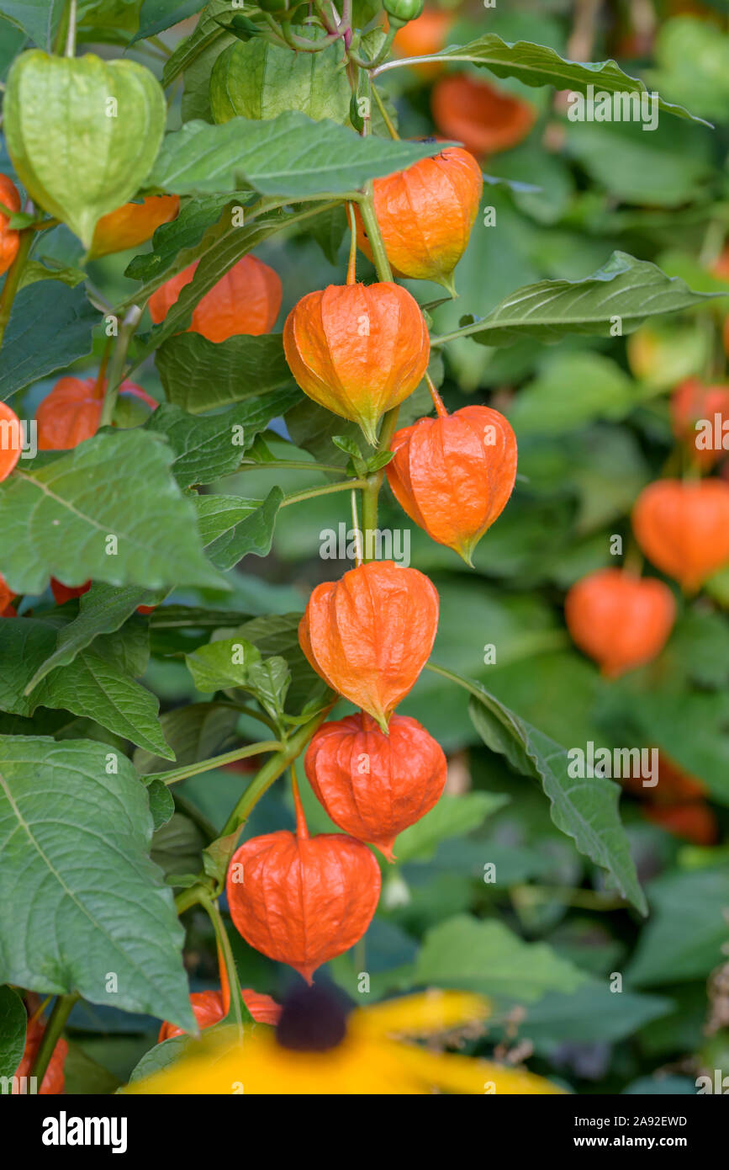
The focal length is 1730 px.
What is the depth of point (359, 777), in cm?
54.9
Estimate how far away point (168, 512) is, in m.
0.454
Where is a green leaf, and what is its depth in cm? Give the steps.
Location: (543, 68)
Endpoints: (380, 66), (702, 119)
Apparent span = sqrt((702 - 380)**2 + (119 - 66)**2) = 326 px
Actual span ~ 10.8 cm
Distance = focal length * actual span / apparent span = 1730 * 10.8 / 326 = 57.3 cm
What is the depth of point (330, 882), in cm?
55.6
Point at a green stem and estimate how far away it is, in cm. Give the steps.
Location: (225, 959)
Endpoints: (207, 896), (242, 1038)
Apparent span = sqrt((242 - 207)**2 + (1038 - 896)**2) = 146 px
Actual span ~ 4.7 cm
Distance = focal length * actual span / apparent span = 1730 * 4.7 / 146 = 55.7 cm
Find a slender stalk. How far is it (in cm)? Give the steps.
Location: (215, 762)
Endpoints: (146, 779), (279, 741)
Apparent span = sqrt((279 - 146)**2 + (779 - 741)**2) = 138 px
Actual span ~ 4.6 cm
Distance = focal length * actual span / apparent span = 1730 * 4.6 / 138 = 57.7 cm
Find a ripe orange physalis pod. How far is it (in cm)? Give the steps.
Location: (303, 896)
Endpoints: (228, 897), (377, 890)
Apparent span = sqrt((377 - 228)**2 + (897 - 890)**2) = 149 px
Actual span ~ 4.8 cm
Distance = focal length * actual span / apparent span = 1730 * 4.8 / 149 = 55.7 cm
